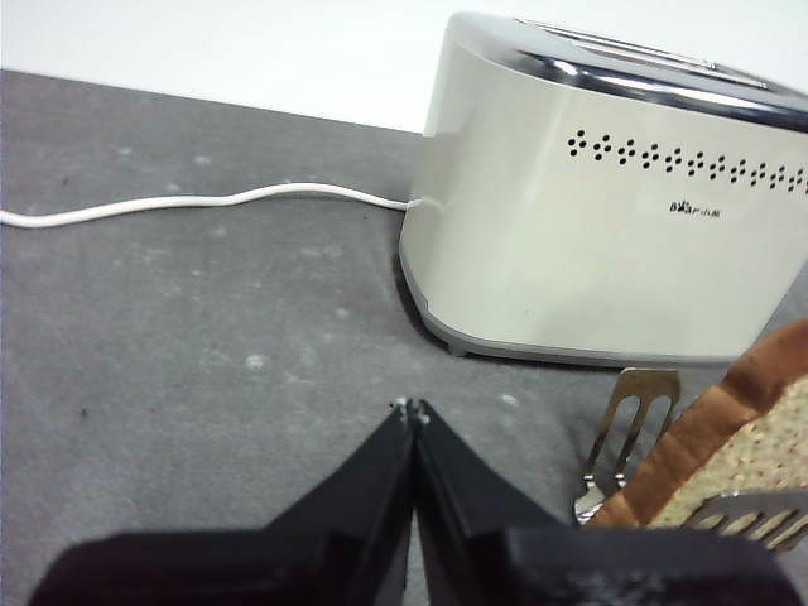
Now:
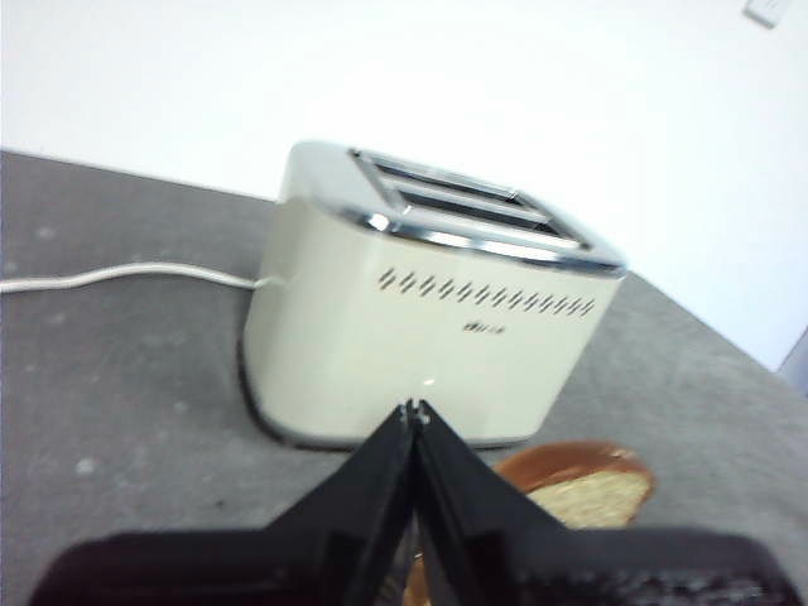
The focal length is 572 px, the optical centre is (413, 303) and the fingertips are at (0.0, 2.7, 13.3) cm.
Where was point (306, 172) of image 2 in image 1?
[471, 29]
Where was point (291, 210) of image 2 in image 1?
[454, 81]
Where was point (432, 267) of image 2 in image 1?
[631, 126]
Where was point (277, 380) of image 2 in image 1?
[442, 280]
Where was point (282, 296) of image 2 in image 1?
[446, 182]
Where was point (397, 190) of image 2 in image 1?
[577, 45]
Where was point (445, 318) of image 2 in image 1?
[646, 196]
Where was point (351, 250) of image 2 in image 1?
[533, 107]
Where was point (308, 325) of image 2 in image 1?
[480, 209]
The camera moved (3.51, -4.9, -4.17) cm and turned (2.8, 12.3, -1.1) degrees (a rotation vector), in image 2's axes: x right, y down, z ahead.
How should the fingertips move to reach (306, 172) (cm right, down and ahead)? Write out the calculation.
In image 1: (471, 29)
Lens distortion: small
With the camera's turn undone = (471, 29) rotated by (-2.8, -12.3, 1.1) degrees = (353, 63)
Shift in y = 63 - 172 = -109 px
Pixels from centre = 63 - 303 = -240 px
Depth = (focal length * move down - pixels from centre * move ahead) / shift = (572 * (-4.9) - (-240) * (-4.17)) / (-109) = (-2802.8 - 1000.8) / (-109) = -3803.6 / (-109) = 34.9 cm
Right of the camera = (x - centre x) * depth / focal length = (306 - 413) * 34.9 / 572 = -6.5 cm
Down from the camera = (y - centre y) * depth / focal length = (172 - 303) * 34.9 / 572 = -8.0 cm
From the fingertips = (right, down, depth) - fingertips = (-6.5, -8.0, 34.9) - (0.0, 2.7, 13.3) = (-6.5, -10.7, 21.6) cm
Would the fingertips close on that exact spot? no
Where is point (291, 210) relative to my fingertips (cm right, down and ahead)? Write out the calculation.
In image 1: (454, 81)
Lens distortion: small
With the camera's turn undone = (454, 81) rotated by (-2.8, -12.3, 1.1) degrees = (335, 111)
Shift in y = 111 - 210 = -99 px
Pixels from centre = 111 - 303 = -192 px
Depth = (focal length * move down - pixels from centre * move ahead) / shift = (572 * (-4.9) - (-192) * (-4.17)) / (-99) = (-2802.8 - 800.64) / (-99) = -3603.44 / (-99) = 36.4 cm
Right of the camera = (x - centre x) * depth / focal length = (291 - 413) * 36.4 / 572 = -7.8 cm
Down from the camera = (y - centre y) * depth / focal length = (210 - 303) * 36.4 / 572 = -5.9 cm
From the fingertips = (right, down, depth) - fingertips = (-7.8, -5.9, 36.4) - (0.0, 2.7, 13.3) = (-7.8, -8.6, 23.1) cm
Would the fingertips close on that exact spot? no
